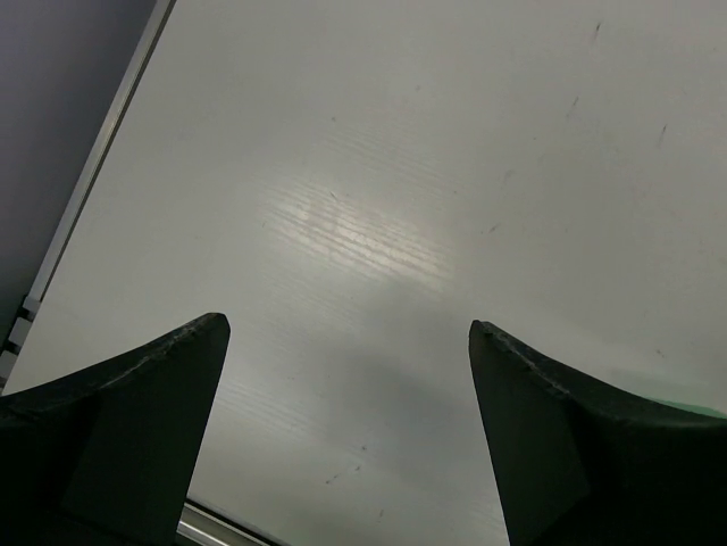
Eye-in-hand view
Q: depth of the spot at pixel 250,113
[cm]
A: About 33.1 centimetres.
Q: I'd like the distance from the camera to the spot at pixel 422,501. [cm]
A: About 31.7 centimetres.
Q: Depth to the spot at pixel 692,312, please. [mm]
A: About 307 millimetres.
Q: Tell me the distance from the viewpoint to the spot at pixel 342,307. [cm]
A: About 32.4 centimetres.
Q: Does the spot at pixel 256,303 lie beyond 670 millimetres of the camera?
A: No.
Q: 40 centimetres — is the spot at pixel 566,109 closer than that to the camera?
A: Yes.
